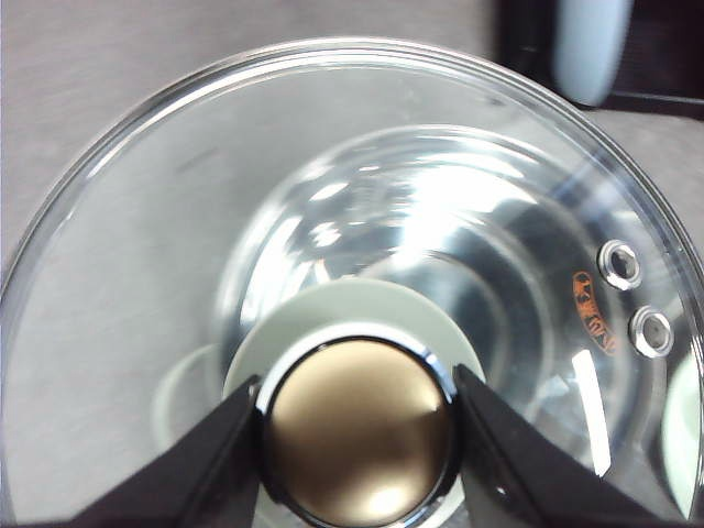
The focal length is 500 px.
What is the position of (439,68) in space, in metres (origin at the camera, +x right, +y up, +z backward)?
(0.026, 0.070, -0.179)

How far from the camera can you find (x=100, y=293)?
0.392m

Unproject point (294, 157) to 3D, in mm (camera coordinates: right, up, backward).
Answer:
(-60, 87, -413)

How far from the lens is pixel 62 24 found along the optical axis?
0.431m

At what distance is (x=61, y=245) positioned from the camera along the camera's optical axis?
39.7 cm

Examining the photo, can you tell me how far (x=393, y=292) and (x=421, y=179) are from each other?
89mm

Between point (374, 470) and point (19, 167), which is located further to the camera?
point (19, 167)

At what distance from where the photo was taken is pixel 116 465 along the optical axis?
1.213ft

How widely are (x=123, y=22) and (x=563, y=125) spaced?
0.411m

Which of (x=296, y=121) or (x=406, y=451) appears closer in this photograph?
(x=406, y=451)

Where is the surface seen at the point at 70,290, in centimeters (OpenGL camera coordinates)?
(-23.0, -2.1, -39.1)

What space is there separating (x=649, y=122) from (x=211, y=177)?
386 millimetres

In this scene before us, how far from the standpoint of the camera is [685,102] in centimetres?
43.2

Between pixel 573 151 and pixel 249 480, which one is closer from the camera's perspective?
pixel 249 480

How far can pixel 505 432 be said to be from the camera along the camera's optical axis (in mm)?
85

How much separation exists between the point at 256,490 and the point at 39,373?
357 mm

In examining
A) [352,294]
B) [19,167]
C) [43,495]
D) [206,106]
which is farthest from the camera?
[19,167]

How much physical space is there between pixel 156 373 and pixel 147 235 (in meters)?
0.109

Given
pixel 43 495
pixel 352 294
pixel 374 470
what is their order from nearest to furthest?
pixel 374 470, pixel 352 294, pixel 43 495

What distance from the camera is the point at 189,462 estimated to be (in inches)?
3.03

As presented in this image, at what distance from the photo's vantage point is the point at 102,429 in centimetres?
37.4

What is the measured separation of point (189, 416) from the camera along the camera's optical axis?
1.248ft
